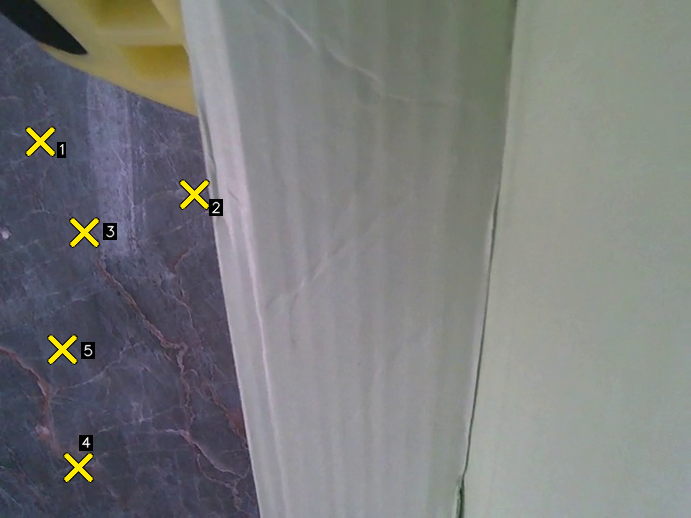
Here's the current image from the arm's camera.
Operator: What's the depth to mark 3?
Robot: Approximately 0.167 m.
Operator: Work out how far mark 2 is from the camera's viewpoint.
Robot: It's about 0.163 m away.
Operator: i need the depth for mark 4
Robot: Approximately 0.207 m.
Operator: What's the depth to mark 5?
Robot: Somewhere near 0.184 m.
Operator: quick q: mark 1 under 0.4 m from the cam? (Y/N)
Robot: Y
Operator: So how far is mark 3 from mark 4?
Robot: roughly 0.124 m
